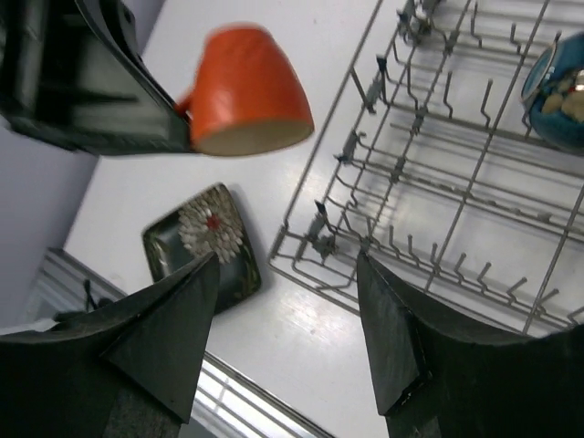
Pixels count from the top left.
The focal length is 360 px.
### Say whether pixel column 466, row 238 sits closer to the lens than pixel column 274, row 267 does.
yes

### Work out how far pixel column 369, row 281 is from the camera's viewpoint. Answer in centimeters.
about 11.9 cm

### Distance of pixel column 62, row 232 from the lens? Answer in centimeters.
about 75.7 cm

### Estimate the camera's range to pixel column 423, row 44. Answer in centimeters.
about 49.6 cm

